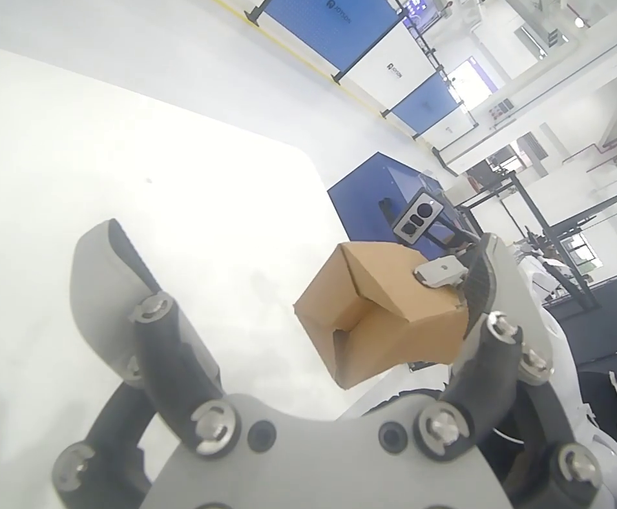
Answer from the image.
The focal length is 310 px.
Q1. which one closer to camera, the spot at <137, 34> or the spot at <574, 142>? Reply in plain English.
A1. The spot at <137, 34>, by the look of it.

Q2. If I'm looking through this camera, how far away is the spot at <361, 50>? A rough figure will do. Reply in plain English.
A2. Close to 3.5 m.

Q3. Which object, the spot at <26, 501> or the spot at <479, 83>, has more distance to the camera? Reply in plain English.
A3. I think the spot at <479, 83>.

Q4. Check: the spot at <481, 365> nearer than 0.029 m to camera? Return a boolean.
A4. False

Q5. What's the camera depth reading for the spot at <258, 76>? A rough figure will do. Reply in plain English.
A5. Estimated at 2.4 m.

